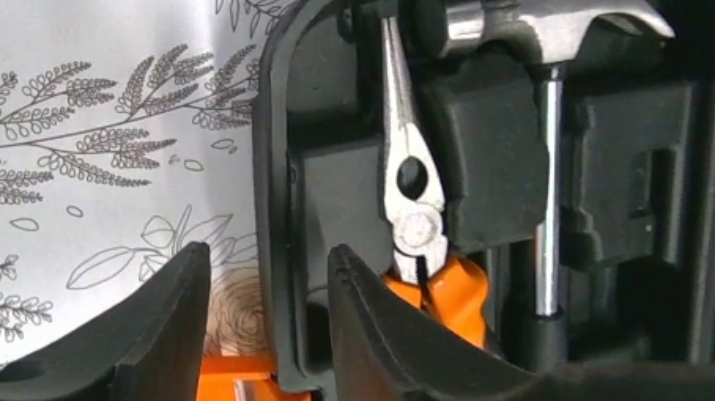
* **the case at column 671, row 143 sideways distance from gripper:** Right by 4.9 inches
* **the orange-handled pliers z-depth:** 6.9 inches
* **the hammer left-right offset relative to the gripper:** Right by 2.9 inches
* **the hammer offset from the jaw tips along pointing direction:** 2.2 inches
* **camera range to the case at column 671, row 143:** 7.3 inches
